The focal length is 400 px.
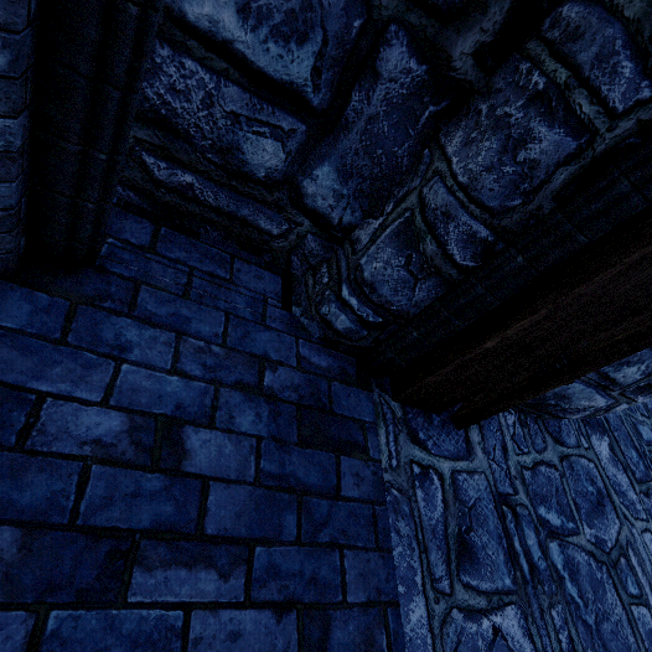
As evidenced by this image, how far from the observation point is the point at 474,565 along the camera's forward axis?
5.97 feet

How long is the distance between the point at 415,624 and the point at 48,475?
142 centimetres

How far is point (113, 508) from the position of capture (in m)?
1.14

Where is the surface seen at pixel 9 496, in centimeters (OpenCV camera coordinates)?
(-86, 46, 102)

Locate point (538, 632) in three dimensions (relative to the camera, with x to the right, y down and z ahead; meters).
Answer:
(1.00, 1.45, 1.82)

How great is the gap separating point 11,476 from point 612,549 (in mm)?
3297

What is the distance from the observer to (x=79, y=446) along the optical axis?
1.18m

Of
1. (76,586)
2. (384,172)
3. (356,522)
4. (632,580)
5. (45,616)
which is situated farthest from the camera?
(632,580)

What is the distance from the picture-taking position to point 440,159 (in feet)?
5.25

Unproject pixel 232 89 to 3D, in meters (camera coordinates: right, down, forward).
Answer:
(-0.34, -0.85, 1.48)

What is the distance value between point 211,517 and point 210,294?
0.95m

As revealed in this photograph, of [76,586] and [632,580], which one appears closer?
[76,586]

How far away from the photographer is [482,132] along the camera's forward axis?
1.44m

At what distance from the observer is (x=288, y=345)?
1.91 metres

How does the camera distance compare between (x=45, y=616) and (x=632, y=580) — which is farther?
(x=632, y=580)

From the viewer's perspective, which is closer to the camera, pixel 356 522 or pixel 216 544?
pixel 216 544

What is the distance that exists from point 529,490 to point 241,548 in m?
1.90

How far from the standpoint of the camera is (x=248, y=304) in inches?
75.1

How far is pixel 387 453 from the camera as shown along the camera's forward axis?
1.89 m

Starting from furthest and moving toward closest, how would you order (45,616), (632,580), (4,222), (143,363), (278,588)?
(632,580) > (143,363) > (278,588) > (4,222) > (45,616)

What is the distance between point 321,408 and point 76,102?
4.54 ft

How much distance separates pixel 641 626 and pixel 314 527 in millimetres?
2297

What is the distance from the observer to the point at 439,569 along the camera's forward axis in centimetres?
170
